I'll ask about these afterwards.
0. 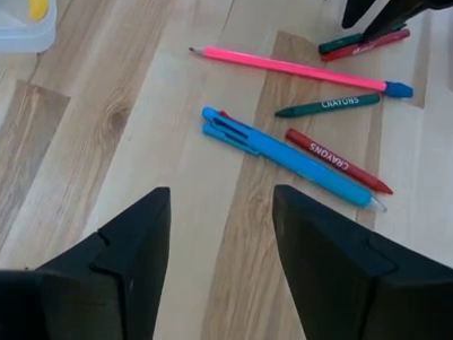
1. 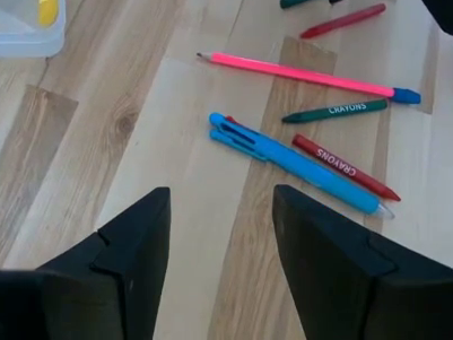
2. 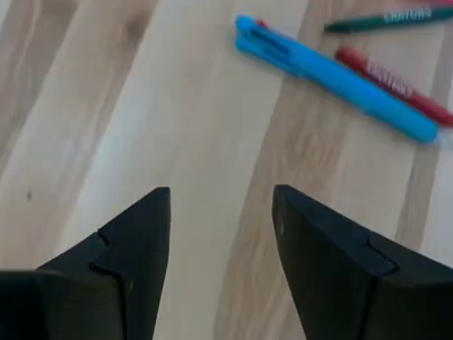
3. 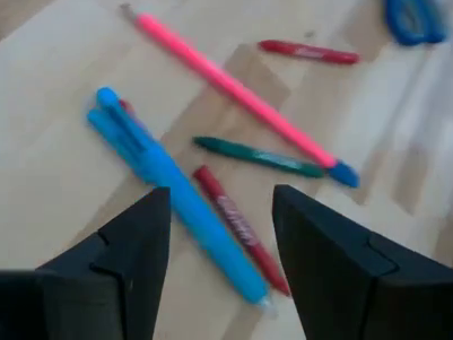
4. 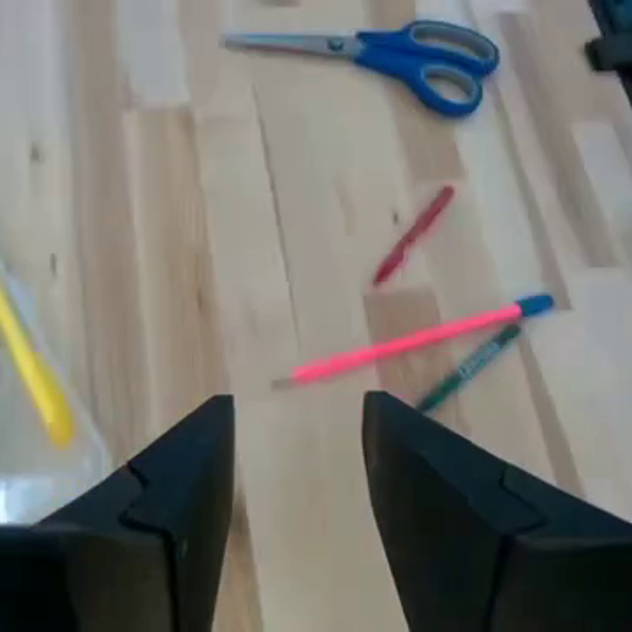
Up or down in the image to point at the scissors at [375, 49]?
Shift up, then it points at the scissors at [375, 49].
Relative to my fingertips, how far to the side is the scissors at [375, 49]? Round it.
8 centimeters to the right to line up with the scissors at [375, 49].
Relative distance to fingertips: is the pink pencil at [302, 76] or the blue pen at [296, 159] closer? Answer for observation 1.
I'd say the blue pen.
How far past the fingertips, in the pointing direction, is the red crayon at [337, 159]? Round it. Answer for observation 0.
Approximately 15 centimeters.
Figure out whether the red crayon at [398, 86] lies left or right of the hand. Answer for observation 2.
Right, that's it.
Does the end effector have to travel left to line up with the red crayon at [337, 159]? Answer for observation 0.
No.
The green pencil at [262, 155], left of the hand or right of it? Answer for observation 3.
Right, judging by the image.
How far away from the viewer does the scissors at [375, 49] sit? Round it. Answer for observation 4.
Around 40 centimeters.
